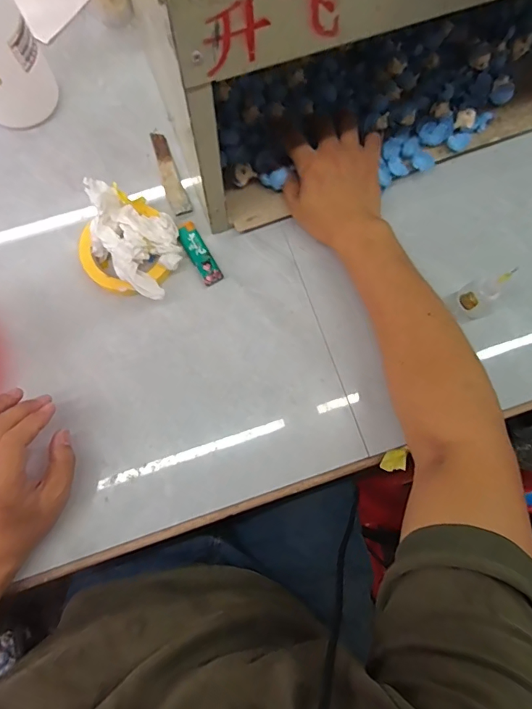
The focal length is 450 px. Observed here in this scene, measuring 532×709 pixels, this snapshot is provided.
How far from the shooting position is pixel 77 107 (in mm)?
562

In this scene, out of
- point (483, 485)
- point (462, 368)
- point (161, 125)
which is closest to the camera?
point (483, 485)

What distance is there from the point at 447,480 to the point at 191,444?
0.830ft

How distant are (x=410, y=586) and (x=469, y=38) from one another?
615 millimetres

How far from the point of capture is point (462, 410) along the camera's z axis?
0.35 metres

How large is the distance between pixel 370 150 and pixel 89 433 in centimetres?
42.7

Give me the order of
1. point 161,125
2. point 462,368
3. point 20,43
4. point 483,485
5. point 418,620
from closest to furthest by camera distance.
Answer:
point 418,620
point 483,485
point 462,368
point 20,43
point 161,125

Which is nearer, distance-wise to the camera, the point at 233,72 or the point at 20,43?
the point at 233,72

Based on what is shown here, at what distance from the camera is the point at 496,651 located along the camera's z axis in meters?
0.24

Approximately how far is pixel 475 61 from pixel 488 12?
79 millimetres

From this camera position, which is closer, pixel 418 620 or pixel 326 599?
pixel 418 620

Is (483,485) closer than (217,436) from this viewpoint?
Yes

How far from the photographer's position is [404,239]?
532 millimetres

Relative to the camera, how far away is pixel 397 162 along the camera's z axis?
524 mm

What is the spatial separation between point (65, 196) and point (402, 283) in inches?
15.83

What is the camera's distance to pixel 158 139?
55.5cm

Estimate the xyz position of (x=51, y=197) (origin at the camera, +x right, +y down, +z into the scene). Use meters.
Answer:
(-0.255, -0.187, 0.538)

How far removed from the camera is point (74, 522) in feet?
1.48

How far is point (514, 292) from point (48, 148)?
0.57 meters

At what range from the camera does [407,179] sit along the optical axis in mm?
543

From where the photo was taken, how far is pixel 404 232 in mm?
533

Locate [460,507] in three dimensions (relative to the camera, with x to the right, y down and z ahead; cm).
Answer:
(14.0, 11.0, 32.5)

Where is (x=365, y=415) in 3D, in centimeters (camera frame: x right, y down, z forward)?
(10.4, 6.4, 47.4)
